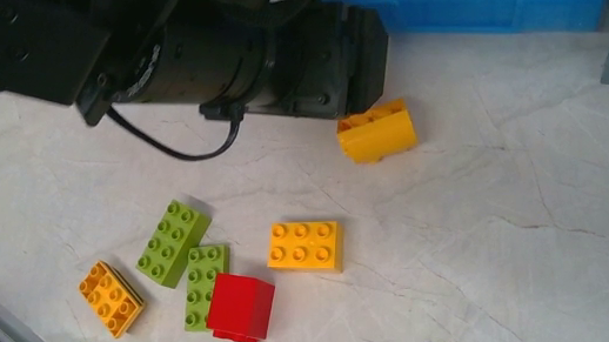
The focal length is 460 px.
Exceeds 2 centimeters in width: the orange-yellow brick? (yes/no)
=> yes
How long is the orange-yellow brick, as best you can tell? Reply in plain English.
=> 5.0 centimeters end to end.
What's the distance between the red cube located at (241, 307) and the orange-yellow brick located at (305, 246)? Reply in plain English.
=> 5.9 centimeters or so.
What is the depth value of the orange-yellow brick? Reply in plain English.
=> The camera is 31.2 centimeters from the orange-yellow brick.
